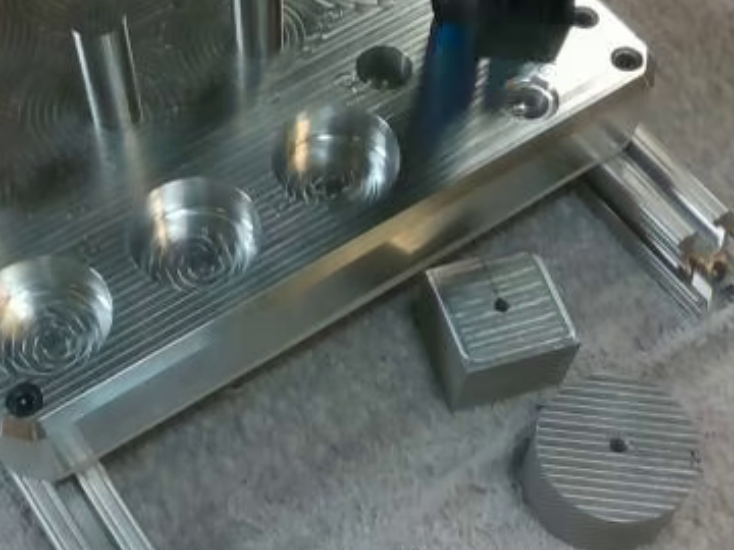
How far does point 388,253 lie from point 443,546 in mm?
94

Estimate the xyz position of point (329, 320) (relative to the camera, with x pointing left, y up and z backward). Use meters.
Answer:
(0.012, -0.015, -0.400)

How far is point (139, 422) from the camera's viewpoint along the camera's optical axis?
371mm

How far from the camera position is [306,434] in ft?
1.33

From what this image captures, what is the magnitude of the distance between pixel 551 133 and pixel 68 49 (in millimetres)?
160

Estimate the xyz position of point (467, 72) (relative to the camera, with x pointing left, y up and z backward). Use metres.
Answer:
(-0.033, 0.066, -0.412)

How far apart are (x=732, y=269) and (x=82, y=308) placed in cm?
22.3

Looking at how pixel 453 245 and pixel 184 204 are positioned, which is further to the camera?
pixel 453 245

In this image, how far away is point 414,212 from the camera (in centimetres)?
38.6

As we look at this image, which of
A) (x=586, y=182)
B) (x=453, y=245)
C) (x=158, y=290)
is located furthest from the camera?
(x=586, y=182)

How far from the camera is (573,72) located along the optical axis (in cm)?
41.4

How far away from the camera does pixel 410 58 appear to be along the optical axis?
41.5cm

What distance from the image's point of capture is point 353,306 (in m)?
0.40

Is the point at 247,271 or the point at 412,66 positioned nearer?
the point at 247,271

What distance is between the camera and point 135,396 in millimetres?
358

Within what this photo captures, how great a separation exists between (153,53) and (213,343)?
0.349 ft

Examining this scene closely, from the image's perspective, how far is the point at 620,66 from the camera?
42.6cm

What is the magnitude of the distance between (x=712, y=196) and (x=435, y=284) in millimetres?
104

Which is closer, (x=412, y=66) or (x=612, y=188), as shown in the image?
(x=412, y=66)

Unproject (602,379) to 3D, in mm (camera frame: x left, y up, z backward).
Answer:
(-73, -33, -389)

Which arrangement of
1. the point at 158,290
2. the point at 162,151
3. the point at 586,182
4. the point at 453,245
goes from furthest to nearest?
1. the point at 586,182
2. the point at 453,245
3. the point at 162,151
4. the point at 158,290

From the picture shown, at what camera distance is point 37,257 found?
1.208ft

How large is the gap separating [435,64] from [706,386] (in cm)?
14.0
